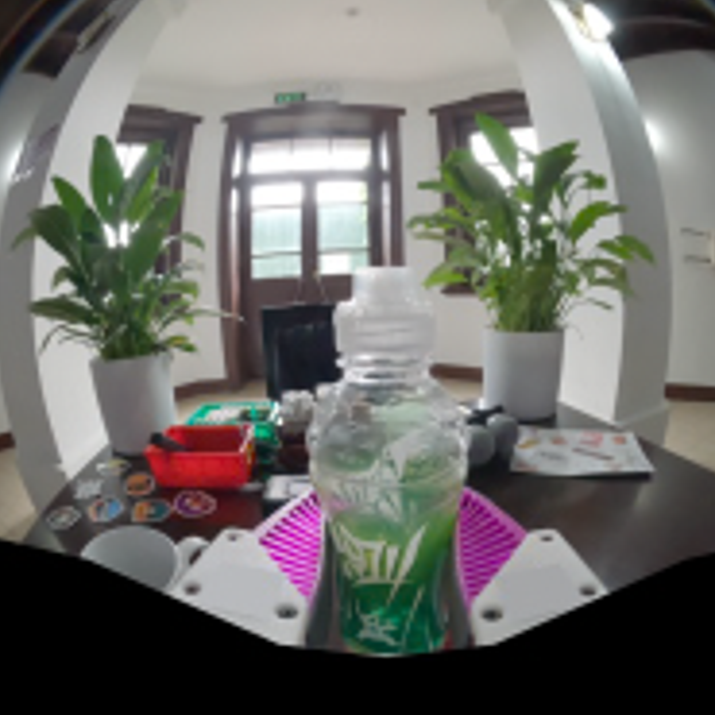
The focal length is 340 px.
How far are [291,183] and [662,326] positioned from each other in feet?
11.813

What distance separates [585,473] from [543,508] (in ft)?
0.316

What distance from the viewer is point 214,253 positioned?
3142mm

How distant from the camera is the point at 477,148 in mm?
2982

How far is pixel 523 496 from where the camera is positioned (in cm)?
32.7

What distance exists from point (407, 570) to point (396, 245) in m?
3.444

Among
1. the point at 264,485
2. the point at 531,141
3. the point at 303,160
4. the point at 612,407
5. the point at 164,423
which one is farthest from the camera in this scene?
the point at 303,160

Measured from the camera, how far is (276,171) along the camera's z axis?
10.670ft

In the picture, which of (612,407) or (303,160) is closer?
(612,407)

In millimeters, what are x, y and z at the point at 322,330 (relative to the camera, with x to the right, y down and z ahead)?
(-102, -78, 975)

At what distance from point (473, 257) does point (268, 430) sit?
0.460 metres

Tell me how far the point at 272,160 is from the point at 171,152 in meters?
1.217

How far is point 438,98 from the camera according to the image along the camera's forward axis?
2.885 metres

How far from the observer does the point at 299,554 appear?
86 millimetres

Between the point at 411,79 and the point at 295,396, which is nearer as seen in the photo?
the point at 295,396

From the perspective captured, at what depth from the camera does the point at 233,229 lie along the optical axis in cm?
325.7

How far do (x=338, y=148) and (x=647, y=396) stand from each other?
3.706 metres

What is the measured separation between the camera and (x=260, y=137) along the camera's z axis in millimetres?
3166

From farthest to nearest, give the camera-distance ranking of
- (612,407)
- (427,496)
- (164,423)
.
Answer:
(612,407) → (164,423) → (427,496)

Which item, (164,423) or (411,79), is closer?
(164,423)

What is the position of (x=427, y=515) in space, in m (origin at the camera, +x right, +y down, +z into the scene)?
(0.019, 0.045, 0.087)

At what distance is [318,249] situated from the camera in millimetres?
3553

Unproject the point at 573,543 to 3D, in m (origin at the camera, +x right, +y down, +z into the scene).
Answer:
(0.198, 0.178, 0.231)
